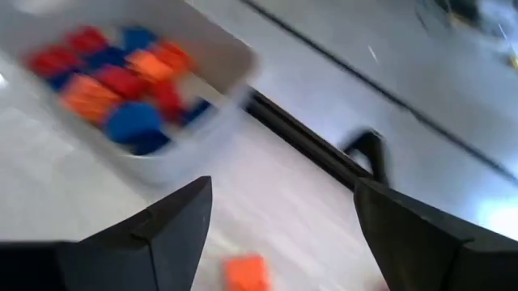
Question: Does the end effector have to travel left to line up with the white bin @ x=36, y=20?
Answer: yes

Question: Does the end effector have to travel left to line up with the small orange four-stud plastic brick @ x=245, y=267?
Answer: yes

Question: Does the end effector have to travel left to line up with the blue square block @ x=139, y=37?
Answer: yes

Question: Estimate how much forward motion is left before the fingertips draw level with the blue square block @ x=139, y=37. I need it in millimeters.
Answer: I'd say 206 mm.

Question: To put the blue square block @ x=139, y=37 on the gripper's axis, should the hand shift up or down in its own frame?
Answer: Move up.

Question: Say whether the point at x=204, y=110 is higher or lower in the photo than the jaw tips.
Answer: In the photo, the point at x=204, y=110 appears higher than the jaw tips.

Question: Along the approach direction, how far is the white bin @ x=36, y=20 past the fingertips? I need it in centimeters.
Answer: Still 15.9 cm.

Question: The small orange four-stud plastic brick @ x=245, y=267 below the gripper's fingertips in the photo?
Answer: Yes.

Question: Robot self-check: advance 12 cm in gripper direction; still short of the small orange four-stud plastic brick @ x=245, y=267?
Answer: no

